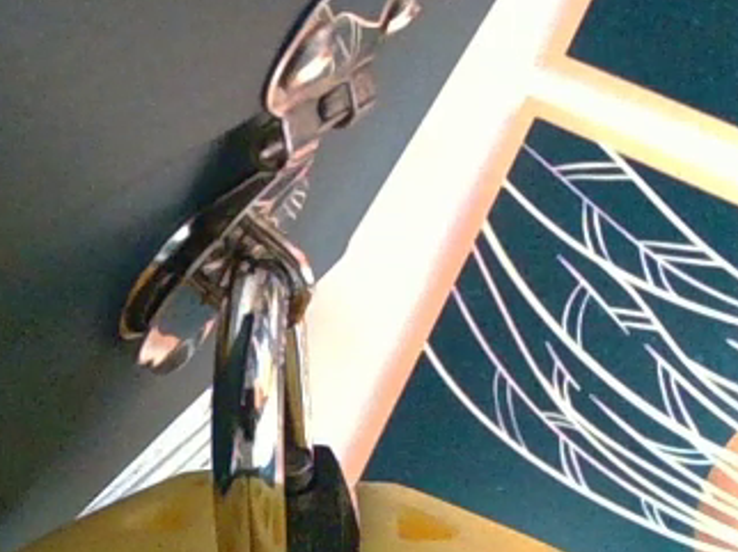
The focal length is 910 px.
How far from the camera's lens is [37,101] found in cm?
4.8

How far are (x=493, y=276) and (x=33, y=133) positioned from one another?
0.58m

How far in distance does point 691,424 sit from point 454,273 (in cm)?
17.5

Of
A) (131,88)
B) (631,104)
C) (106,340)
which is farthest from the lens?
(631,104)

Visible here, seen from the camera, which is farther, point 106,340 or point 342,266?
point 342,266

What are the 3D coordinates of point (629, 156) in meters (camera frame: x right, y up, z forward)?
(0.160, 0.075, 0.581)

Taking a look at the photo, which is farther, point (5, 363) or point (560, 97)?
point (560, 97)

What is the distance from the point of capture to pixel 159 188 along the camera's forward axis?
0.226ft

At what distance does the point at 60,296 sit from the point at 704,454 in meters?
0.61

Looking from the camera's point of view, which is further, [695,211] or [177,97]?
[695,211]

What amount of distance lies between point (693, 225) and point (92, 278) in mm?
559

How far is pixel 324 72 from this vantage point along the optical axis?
0.08 m

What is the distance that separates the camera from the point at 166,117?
63 mm

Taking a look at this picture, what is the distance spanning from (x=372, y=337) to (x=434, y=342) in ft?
0.14

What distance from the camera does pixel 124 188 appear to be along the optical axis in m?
0.06

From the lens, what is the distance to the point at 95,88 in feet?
0.17

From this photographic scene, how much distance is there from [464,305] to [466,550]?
558mm

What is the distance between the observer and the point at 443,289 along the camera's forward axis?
632mm

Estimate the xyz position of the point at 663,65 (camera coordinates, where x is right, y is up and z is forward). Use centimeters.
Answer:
(17.6, 12.8, 56.1)

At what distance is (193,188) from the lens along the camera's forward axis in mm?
75

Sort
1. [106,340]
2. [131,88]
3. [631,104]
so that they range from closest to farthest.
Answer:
1. [131,88]
2. [106,340]
3. [631,104]

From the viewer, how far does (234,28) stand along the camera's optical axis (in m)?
0.06

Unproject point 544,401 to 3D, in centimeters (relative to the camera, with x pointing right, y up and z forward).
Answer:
(11.6, -8.3, 63.6)
